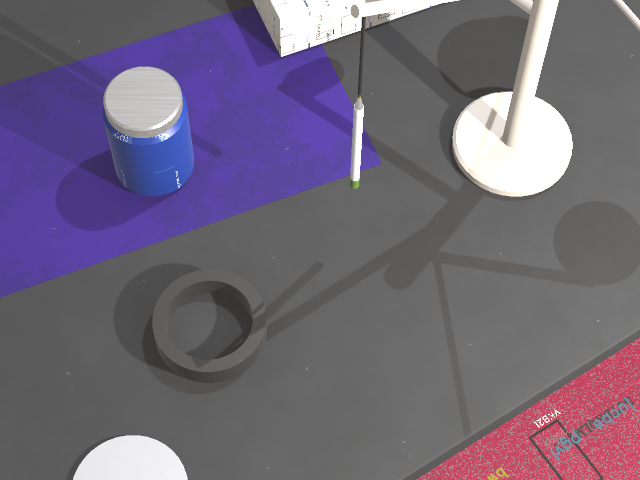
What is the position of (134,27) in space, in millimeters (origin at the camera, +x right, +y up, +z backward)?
(-186, 213, -1378)

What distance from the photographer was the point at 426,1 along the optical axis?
3.301 feet

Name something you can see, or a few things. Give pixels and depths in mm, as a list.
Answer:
- pen (356,143): 1121 mm

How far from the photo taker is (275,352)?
1209mm

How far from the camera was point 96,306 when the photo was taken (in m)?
1.229

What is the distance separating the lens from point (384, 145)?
4.308 ft

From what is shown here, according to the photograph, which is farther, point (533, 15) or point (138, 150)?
point (138, 150)

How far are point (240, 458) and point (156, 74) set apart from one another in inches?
13.51

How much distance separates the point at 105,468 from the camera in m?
1.152

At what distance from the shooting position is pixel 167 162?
1.234 m

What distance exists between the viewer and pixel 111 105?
1.196m

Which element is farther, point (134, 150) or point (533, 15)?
point (134, 150)

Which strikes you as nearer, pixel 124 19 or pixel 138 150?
pixel 138 150

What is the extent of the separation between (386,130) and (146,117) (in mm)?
251

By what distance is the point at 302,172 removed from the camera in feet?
4.257

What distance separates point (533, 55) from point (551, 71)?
7.61 inches

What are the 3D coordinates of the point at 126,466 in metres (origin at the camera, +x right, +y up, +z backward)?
(-0.162, -0.190, -1.153)

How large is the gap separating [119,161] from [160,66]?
0.499 feet
